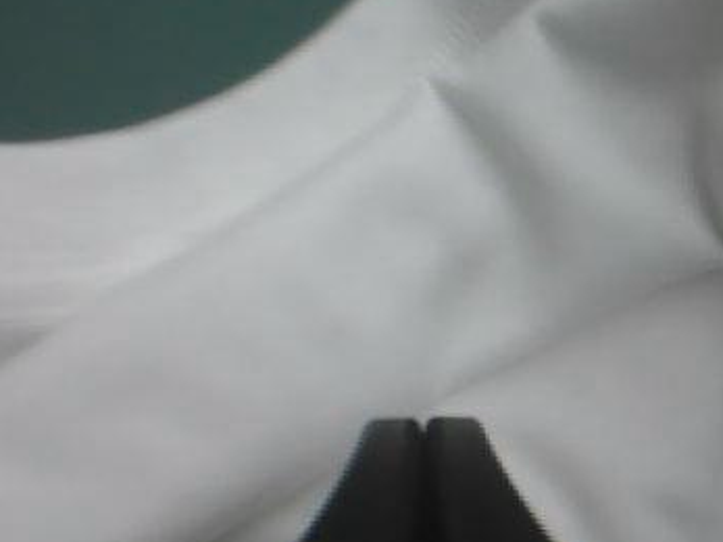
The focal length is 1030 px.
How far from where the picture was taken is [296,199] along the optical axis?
0.192m

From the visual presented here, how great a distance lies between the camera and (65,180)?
184 millimetres

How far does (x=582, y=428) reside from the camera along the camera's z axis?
198mm

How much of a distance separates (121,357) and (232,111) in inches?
1.92

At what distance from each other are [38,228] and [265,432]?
0.053 meters

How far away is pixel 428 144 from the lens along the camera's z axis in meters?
0.199

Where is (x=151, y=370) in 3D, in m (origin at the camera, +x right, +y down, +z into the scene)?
(-0.036, 0.017, 0.181)

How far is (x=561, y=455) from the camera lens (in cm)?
19.6

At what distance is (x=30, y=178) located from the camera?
0.600 feet

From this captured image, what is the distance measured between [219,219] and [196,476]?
0.149ft

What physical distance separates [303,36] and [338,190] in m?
0.031

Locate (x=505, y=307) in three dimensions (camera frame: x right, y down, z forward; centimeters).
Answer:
(2.8, 0.7, 19.7)

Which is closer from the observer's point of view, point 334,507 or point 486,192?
point 334,507

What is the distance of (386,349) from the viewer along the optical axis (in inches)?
7.44

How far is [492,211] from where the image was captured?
19.9 cm

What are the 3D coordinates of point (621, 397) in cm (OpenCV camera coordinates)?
(5.1, 2.5, 20.1)

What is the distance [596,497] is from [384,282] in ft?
0.187

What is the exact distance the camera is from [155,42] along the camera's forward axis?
0.189 meters

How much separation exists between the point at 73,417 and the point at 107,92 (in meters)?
0.057

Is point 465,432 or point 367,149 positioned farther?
point 367,149
